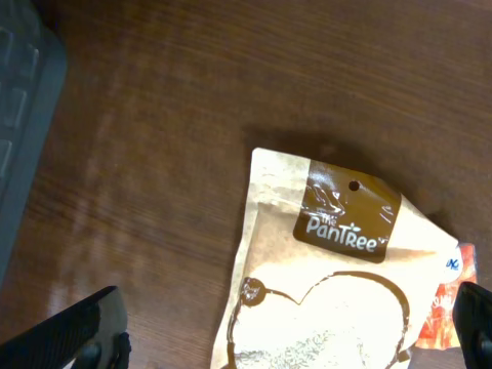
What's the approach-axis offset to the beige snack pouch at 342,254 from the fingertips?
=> 0.127 meters.
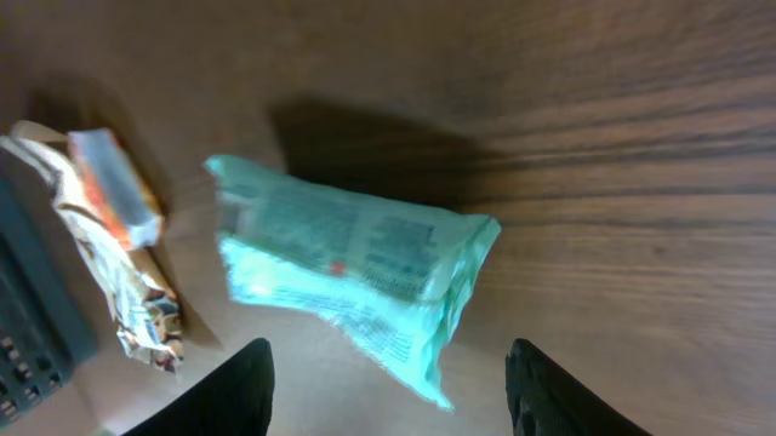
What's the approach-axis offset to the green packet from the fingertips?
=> 0.042 meters.
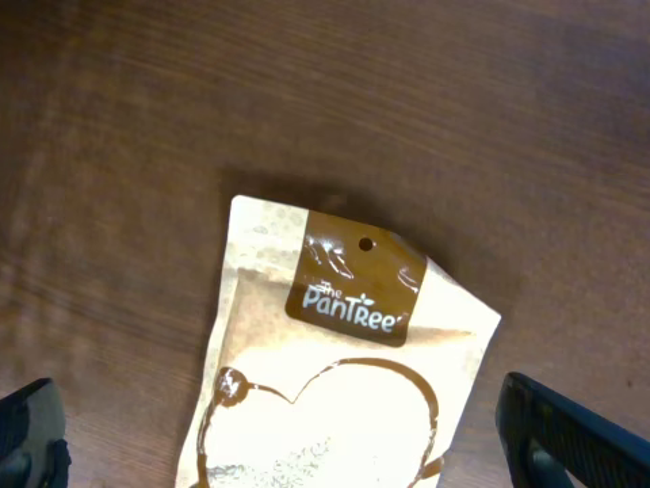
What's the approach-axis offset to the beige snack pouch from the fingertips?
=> 0.128 meters.
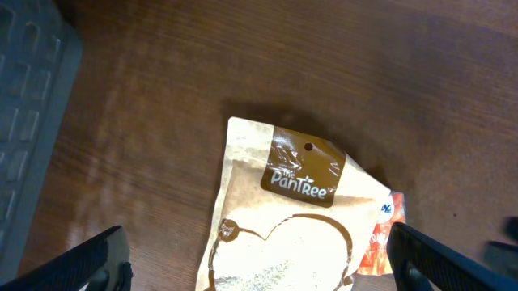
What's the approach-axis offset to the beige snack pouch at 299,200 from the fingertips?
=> 0.128 meters.
